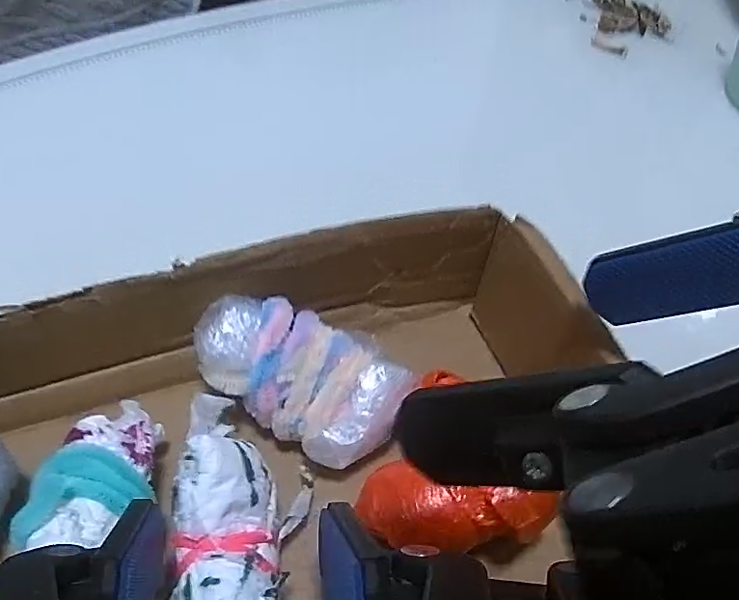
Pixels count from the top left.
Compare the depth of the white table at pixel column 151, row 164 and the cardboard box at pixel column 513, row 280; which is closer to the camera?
The cardboard box
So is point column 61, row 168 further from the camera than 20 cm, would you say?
Yep
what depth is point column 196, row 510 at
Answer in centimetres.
16 cm
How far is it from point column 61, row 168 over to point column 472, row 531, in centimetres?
20 cm
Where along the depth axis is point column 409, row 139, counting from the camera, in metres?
0.29 m
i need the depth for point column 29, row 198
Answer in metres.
0.25 m
